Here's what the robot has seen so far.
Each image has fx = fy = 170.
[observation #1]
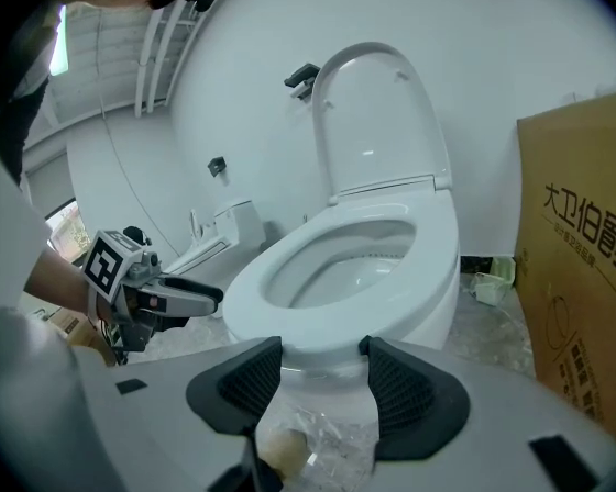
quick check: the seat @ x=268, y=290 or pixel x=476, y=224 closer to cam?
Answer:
The seat @ x=268, y=290.
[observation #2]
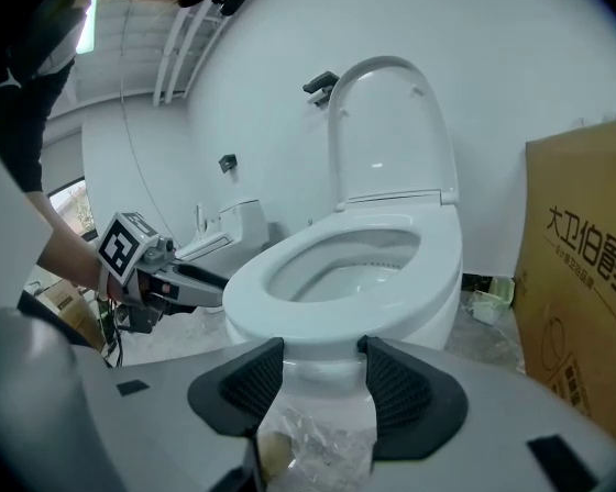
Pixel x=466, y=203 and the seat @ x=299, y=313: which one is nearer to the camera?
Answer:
The seat @ x=299, y=313.
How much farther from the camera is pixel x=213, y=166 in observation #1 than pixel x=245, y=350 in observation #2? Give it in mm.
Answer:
1293 mm.
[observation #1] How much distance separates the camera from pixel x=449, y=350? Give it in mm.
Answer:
Around 373 mm.
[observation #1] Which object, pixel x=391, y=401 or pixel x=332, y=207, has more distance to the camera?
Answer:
Pixel x=332, y=207.
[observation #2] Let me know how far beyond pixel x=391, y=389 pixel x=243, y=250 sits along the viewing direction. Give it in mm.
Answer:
Around 1004 mm.
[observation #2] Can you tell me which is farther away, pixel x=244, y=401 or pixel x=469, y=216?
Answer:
Pixel x=469, y=216.
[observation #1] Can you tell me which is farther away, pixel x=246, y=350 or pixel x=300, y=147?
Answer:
Pixel x=300, y=147.
